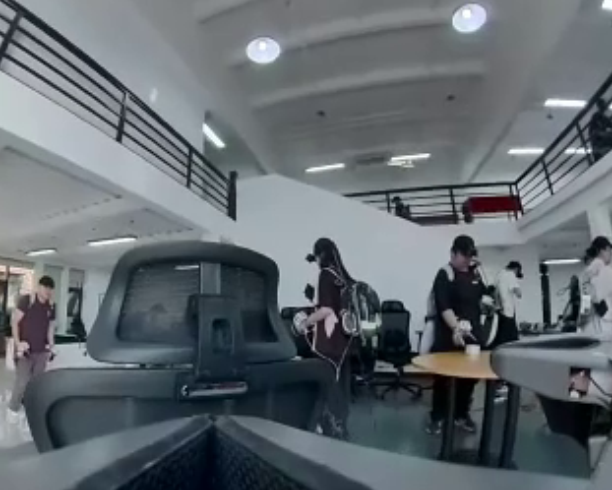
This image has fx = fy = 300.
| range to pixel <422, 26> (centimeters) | 509 |
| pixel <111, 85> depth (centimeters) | 254 |
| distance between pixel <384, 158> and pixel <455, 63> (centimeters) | 370 |
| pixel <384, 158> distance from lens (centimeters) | 936 |
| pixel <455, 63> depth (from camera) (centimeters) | 597 |
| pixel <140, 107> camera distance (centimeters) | 300 |
